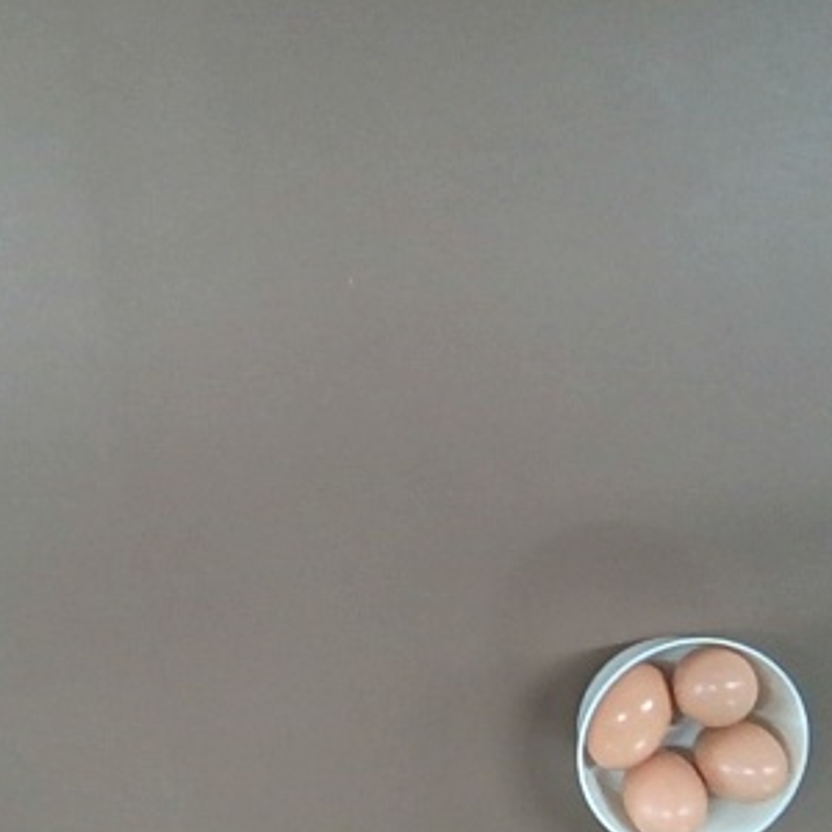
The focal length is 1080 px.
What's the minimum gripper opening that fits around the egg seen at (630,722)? I'd say 3.8 cm.
